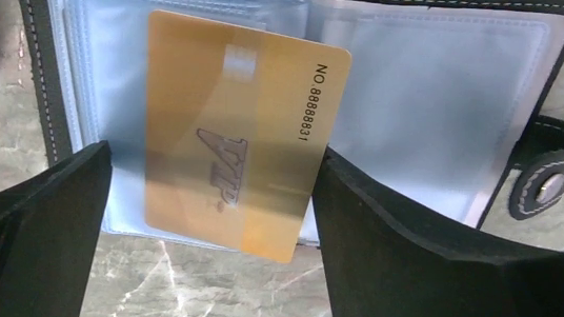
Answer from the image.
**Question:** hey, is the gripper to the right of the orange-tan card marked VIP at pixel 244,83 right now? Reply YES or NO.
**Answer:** NO

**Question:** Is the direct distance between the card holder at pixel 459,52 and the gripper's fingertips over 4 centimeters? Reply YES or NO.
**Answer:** YES

